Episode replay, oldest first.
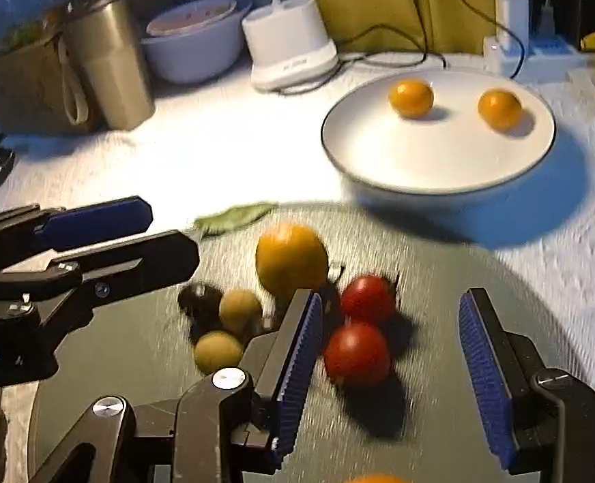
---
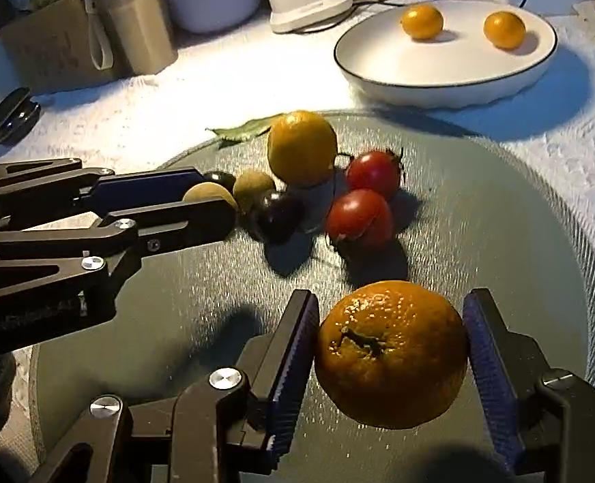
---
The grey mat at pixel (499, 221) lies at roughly 19 centimeters from the camera.
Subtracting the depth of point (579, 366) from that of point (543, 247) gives 4 centimeters.
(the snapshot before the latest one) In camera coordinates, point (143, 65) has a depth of 43 centimeters.
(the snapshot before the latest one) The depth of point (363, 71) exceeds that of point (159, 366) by 21 centimeters.
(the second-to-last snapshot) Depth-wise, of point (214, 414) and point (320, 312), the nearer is point (214, 414).
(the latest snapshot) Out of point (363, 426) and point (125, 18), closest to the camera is point (363, 426).
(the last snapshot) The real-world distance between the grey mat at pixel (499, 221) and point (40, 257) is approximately 19 centimeters.
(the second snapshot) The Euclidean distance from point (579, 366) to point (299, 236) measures 15 centimeters.
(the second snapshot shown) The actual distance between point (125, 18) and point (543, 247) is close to 47 centimeters.
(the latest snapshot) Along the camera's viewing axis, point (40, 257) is 12 centimeters out.
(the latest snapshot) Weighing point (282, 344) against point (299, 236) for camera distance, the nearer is point (282, 344).
